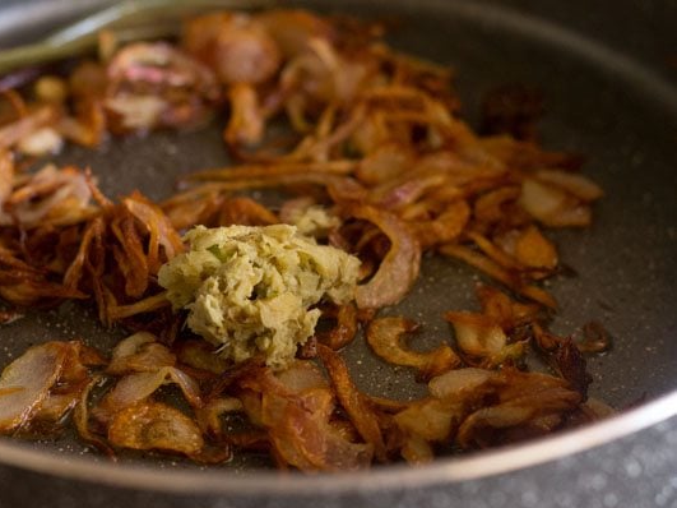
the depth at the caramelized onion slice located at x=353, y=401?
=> Around 313 mm.
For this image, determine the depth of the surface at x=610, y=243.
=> Around 362 mm.
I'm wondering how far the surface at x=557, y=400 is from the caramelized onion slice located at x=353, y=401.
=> Around 40 mm.
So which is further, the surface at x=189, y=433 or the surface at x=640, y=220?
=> The surface at x=640, y=220.
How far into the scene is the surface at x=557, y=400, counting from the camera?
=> Around 308 mm.
